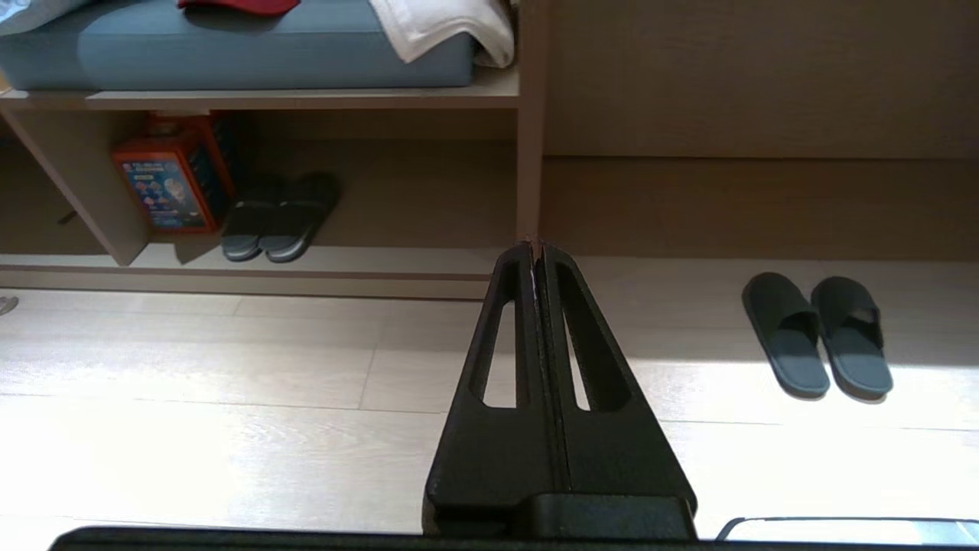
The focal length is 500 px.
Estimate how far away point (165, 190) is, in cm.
98.5
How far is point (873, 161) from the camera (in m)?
1.28
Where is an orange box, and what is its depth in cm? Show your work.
Pixel: (164, 165)
Endpoints: (152, 136), (195, 232)
Size in the image = √((195 - 152)² + (232 - 136)²) = 105 px
Actual size ≈ 20.0 cm
Distance = focal length × actual size / size in the image = 500 × 20.0 / 105 = 95.2 cm
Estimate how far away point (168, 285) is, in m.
1.03
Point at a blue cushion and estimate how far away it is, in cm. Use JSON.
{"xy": [127, 44], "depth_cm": 70.2}
